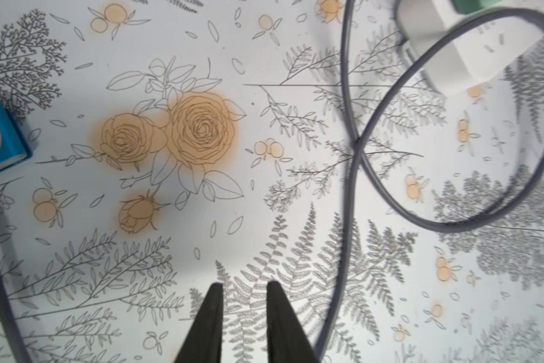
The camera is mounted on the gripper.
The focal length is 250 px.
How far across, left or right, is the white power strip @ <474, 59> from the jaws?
Right by 15.1cm.
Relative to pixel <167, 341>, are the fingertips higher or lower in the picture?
Higher.
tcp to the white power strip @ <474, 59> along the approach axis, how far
Approx. 10.8cm.
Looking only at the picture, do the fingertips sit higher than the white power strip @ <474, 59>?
No.
